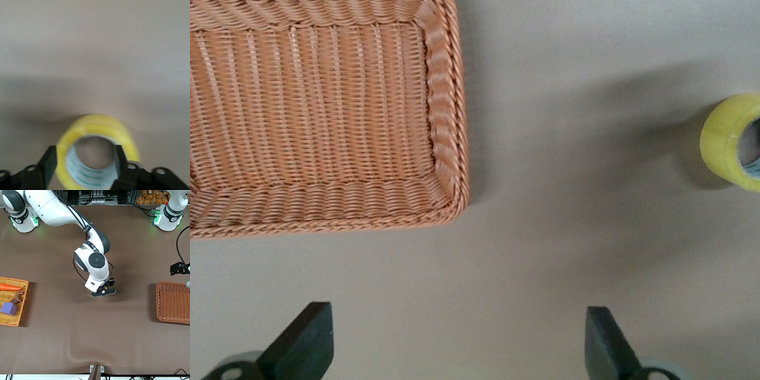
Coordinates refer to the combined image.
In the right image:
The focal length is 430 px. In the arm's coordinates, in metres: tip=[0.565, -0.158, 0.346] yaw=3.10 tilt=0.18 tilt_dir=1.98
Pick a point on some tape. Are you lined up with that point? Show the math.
Tape: at (734, 133)
Going straight down, the gripper lands at: (454, 159)
Error right in the image ~ 0.311 m
Error up in the image ~ 0.014 m
Image right, in the arm's axes = (cos(yaw), sin(yaw)) = (cos(3.10), sin(3.10)) = (-0.999, 0.042)
Image up, in the arm's axes = (-sin(yaw), cos(yaw)) = (-0.042, -0.999)
Move = error right * image right + error up * image up = 0.311 * (-0.999, 0.042) + 0.014 * (-0.042, -0.999) = (-0.311, -0.001) m
Target = tip + move = (0.565, -0.158) + (-0.311, -0.001) = (0.254, -0.159) m
Length of the move = sqrt((-0.311)**2 + (-0.001)**2) = 0.311 m
Lined up (within 0.02 m)? 0.311 >= 0.02, so no
